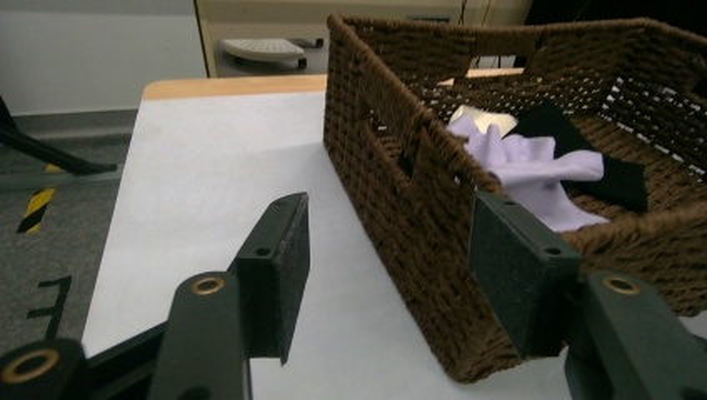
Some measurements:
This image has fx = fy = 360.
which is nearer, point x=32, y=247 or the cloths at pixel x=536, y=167 The cloths at pixel x=536, y=167
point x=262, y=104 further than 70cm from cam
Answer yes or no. No
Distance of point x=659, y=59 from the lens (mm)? 399mm
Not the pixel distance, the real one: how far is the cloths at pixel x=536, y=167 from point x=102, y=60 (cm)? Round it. 143cm
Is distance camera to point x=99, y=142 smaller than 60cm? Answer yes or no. No
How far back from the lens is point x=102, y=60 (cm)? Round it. 121cm
